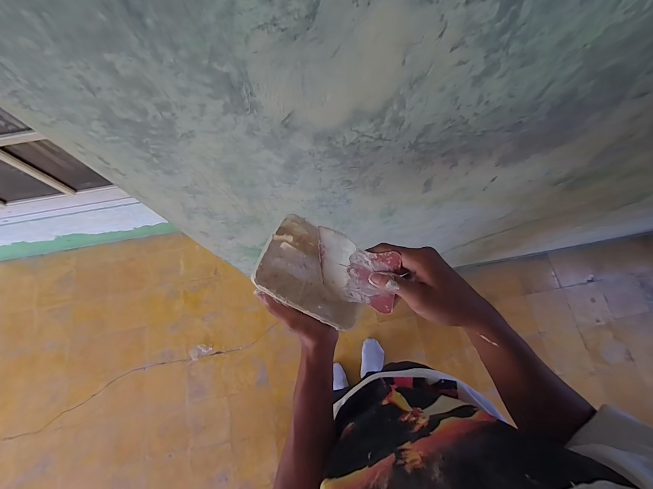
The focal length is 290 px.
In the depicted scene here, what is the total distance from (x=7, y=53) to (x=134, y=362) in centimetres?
171.3

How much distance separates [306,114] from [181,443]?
1694 mm

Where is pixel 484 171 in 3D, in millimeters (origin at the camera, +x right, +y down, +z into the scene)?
(285, -133, 521)

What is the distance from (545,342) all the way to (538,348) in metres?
0.046

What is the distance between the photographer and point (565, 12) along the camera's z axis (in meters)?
0.254

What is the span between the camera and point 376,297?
0.379 m

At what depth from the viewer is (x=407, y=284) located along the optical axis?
1.071 ft

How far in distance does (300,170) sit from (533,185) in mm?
540

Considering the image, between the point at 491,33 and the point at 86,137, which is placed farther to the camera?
the point at 86,137

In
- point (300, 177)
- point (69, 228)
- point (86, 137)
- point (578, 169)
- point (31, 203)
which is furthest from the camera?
point (69, 228)

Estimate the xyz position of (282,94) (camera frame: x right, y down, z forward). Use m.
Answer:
(-0.043, -0.148, 0.283)

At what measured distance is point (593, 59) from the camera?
1.026ft

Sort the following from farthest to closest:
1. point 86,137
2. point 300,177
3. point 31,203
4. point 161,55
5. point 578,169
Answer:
point 31,203, point 578,169, point 300,177, point 86,137, point 161,55

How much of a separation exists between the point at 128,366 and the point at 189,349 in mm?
352

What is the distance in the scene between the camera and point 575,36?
10.98 inches

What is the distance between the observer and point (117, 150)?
31.4cm

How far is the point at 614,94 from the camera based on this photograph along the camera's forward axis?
374 mm

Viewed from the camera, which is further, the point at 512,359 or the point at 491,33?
the point at 512,359

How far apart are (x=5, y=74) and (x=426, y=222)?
73.1cm

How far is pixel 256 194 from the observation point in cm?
46.0

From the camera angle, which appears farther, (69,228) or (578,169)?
(69,228)

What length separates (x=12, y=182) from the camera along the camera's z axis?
125.1cm

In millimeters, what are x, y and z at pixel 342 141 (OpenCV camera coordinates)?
(21, -132, 370)
